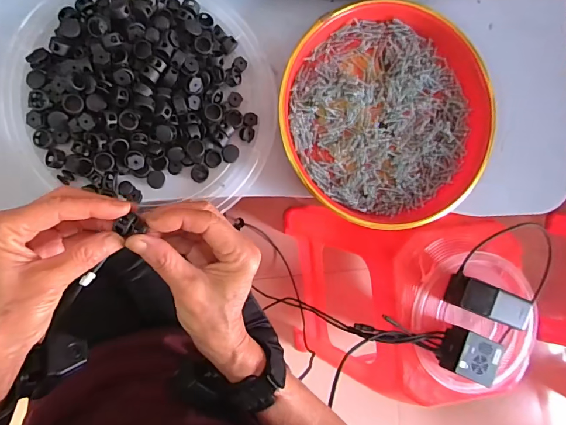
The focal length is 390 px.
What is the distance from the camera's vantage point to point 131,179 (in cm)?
34.8

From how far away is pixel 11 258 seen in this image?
22.2 cm

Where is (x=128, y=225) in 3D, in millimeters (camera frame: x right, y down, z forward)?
(-103, 8, 253)

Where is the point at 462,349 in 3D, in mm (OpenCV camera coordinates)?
(288, 223, 676)

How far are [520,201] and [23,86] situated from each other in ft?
1.71

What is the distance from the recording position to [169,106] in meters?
0.34

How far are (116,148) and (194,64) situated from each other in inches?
4.04

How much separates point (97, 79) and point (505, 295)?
677 millimetres

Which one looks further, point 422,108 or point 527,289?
point 527,289

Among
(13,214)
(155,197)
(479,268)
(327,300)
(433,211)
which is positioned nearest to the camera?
(13,214)

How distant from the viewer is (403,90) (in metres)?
0.41

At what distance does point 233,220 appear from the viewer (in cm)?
106.1

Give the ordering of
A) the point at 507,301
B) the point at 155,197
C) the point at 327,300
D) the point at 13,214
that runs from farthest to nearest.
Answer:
1. the point at 327,300
2. the point at 507,301
3. the point at 155,197
4. the point at 13,214

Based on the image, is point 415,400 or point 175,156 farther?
point 415,400

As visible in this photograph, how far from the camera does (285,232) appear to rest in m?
1.12

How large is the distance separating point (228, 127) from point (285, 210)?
0.76m

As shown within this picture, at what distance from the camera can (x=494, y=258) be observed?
2.449ft

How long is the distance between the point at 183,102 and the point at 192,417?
272 mm

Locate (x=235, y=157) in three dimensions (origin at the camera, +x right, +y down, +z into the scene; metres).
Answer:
(-0.047, -0.053, 0.374)

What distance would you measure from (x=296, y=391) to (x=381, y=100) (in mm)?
290

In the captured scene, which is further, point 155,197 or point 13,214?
point 155,197

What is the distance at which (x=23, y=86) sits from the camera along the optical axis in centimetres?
31.4

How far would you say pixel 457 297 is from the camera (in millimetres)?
697
